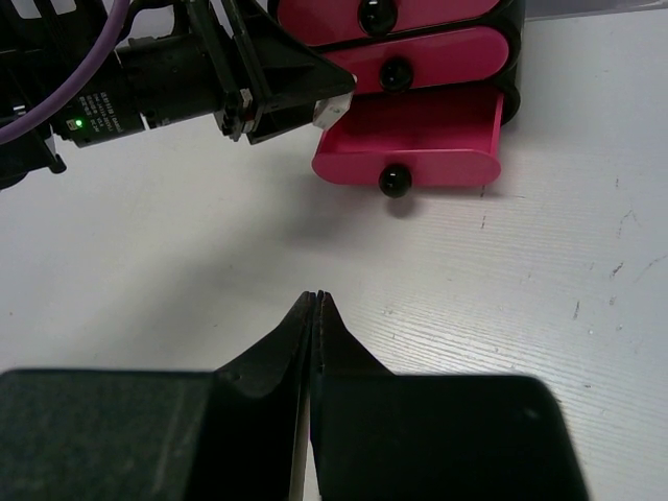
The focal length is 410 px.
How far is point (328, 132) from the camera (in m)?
0.424
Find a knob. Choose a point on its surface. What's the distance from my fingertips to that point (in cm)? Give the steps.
Where the fingertips would meet: pixel (316, 302), depth ≈ 14.9 cm
Knob: pixel (395, 182), depth ≈ 36.8 cm
Forward = object depth - fingertip depth = 36.8 - 14.9 = 21.9 cm
Right of the fingertips ≈ 6.1 cm
Down from the fingertips ≈ -8.4 cm
Straight-line distance = √(forward² + right² + down²) = √(21.9² + 6.1² + (-8.4)²) = 24.2 cm
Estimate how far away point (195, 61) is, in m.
0.279
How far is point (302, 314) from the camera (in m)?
0.120
